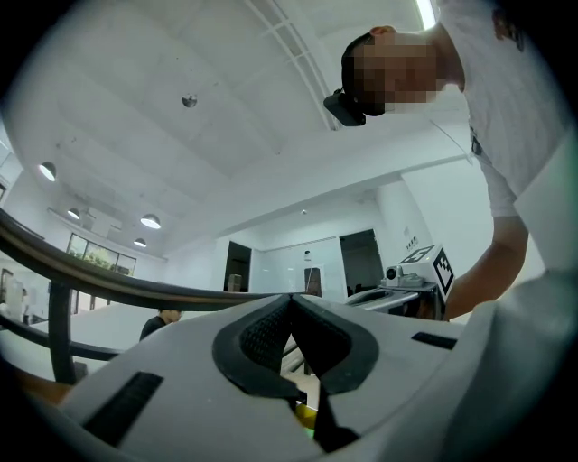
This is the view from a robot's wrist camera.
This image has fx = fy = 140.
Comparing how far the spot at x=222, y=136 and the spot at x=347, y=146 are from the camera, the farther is the spot at x=222, y=136.
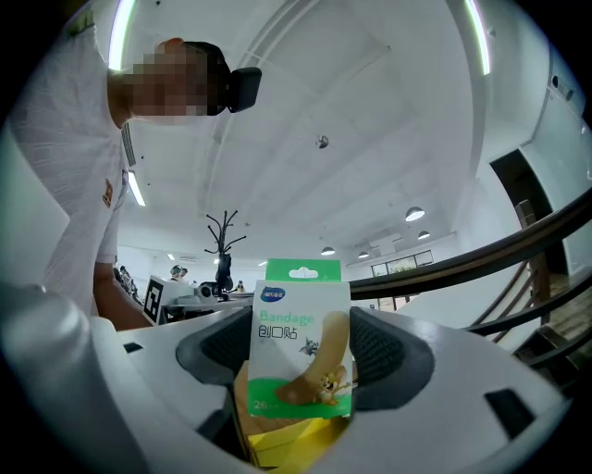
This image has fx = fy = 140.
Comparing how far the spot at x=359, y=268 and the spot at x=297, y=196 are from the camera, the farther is the spot at x=359, y=268.
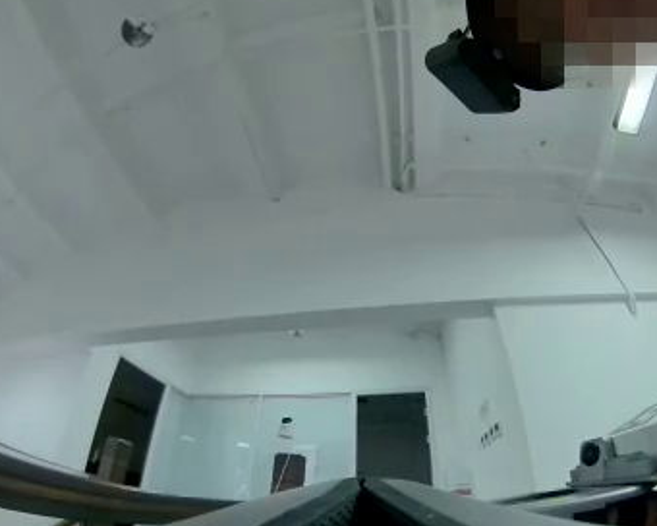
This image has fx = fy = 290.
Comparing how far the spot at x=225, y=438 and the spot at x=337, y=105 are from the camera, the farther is the spot at x=225, y=438.
